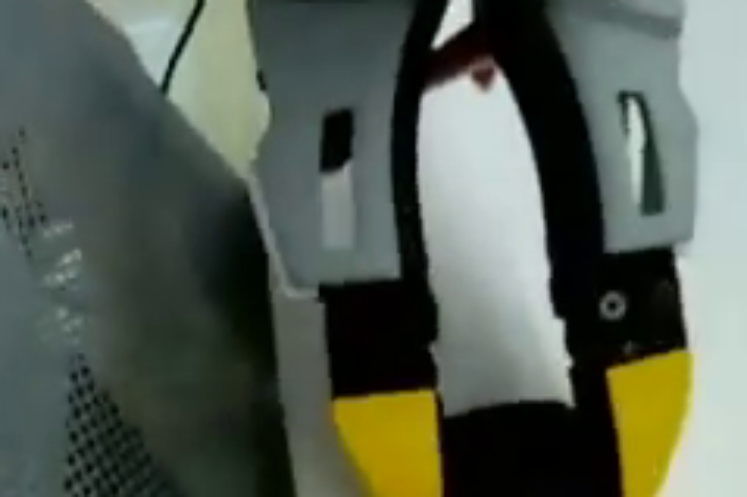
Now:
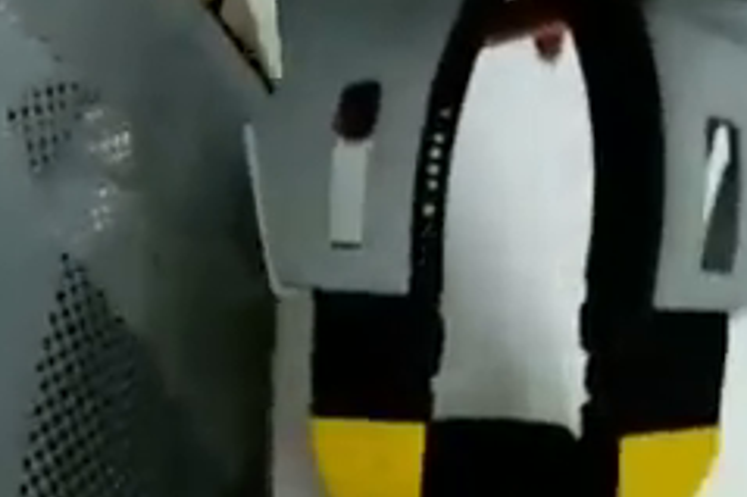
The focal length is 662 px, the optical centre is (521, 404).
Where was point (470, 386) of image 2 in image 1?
[471, 379]
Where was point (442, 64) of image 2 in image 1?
[398, 85]
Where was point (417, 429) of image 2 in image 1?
[428, 401]
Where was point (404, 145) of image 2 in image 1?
[378, 154]
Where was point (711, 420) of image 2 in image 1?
[679, 343]
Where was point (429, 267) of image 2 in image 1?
[416, 253]
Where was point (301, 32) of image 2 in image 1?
[283, 77]
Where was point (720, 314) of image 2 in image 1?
[664, 249]
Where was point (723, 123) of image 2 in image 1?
[631, 95]
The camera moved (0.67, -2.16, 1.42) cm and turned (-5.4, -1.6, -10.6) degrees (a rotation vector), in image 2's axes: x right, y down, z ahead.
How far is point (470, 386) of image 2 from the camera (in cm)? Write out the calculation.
Match in image 1: (471, 379)
Lens distortion: small
Without the rotation = (471, 379) rotated by (5.4, 1.6, 10.6) degrees = (500, 309)
Disparity in y = 309 - 386 = -77 px
Pixels from centre = 309 - 404 = -95 px
Depth = (focal length * move down - pixels from centre * move ahead) / disparity = (662 * (-2.16) - (-95) * 1.42) / (-77) = (-1429.92 - (-134.9)) / (-77) = -1295.02 / (-77) = 16.8 cm
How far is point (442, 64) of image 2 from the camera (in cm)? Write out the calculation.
Match in image 1: (398, 85)
Lens distortion: too large to triangulate
Estimated depth: about 9.5 cm
